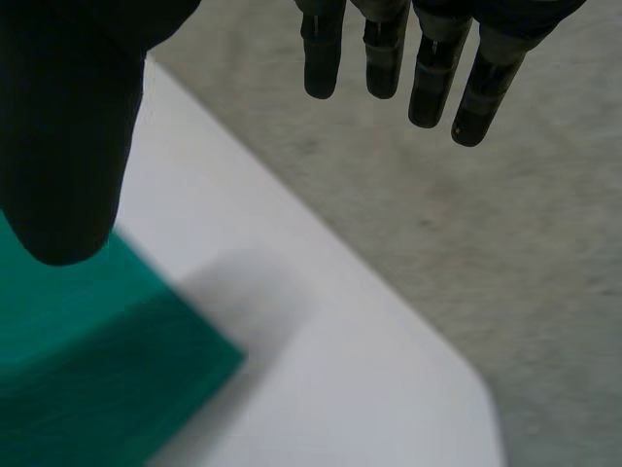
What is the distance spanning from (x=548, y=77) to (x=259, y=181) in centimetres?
38.8

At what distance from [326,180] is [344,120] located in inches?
3.60

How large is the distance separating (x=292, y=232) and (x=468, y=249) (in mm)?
252

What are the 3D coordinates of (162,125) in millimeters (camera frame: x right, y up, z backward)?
(-176, 128, -465)

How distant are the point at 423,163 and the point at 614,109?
8.80 inches

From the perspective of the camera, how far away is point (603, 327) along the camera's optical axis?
50.9cm

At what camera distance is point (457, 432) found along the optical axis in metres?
0.410

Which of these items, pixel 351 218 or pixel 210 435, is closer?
pixel 210 435

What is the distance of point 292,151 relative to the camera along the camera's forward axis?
583 mm

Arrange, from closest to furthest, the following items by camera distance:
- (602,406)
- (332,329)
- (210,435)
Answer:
(210,435) < (332,329) < (602,406)

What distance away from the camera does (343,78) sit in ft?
1.749

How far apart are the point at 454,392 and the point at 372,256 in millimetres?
214

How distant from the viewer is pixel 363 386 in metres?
0.352

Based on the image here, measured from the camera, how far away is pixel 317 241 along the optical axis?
52.8 cm

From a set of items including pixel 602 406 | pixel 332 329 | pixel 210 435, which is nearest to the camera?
pixel 210 435

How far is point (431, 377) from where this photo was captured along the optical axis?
0.458 meters

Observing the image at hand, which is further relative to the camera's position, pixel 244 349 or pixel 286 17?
pixel 286 17

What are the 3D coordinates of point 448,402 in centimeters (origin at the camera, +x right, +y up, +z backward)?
(16.5, -20.1, -44.5)

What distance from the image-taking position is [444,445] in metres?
0.375

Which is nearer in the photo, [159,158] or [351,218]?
[159,158]

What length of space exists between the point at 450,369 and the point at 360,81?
0.411 m

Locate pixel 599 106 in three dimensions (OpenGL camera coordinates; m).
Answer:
(0.346, 0.147, -0.450)

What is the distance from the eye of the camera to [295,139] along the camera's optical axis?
0.577 meters
